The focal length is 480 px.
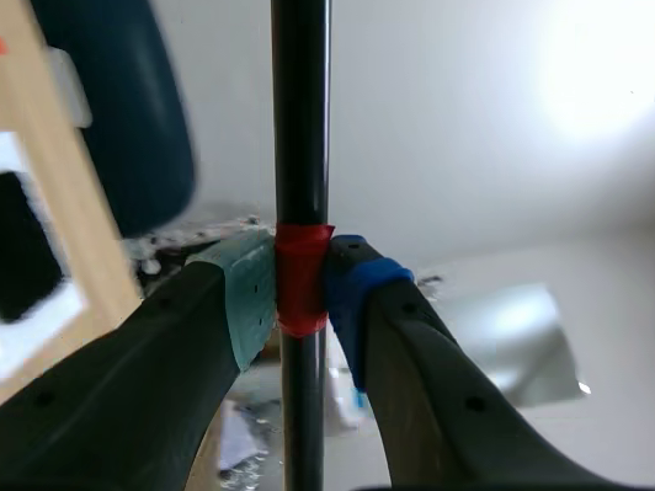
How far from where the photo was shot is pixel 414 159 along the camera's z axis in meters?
1.84

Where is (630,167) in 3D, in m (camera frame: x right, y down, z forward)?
(1.344, -0.343, 2.058)

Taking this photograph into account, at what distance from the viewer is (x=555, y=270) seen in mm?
2579

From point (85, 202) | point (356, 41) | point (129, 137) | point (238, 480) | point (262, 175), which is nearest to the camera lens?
point (85, 202)

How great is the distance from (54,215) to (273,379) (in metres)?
1.99

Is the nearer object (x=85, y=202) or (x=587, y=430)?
(x=85, y=202)

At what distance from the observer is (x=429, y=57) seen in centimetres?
143.8

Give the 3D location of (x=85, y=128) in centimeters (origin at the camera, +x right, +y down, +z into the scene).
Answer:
(-32.6, -15.8, 65.4)

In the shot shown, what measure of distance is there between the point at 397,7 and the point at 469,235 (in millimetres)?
1365

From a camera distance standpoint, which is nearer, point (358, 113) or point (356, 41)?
point (356, 41)

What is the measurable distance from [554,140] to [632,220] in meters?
1.00

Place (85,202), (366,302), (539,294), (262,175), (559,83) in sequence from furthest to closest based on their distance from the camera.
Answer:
1. (539,294)
2. (262,175)
3. (559,83)
4. (85,202)
5. (366,302)

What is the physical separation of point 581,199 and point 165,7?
6.432ft

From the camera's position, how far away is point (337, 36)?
4.422 ft

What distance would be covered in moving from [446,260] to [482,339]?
455 mm

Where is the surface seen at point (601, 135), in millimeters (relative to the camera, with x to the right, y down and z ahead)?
(1087, -435, 1849)

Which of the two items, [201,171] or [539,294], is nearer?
[201,171]

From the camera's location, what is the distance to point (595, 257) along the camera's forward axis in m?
2.57

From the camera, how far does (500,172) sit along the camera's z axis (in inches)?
77.99

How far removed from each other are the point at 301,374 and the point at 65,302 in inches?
12.99

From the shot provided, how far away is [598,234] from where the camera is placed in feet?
8.43

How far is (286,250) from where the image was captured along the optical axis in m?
0.12

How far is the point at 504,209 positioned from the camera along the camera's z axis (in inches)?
88.13
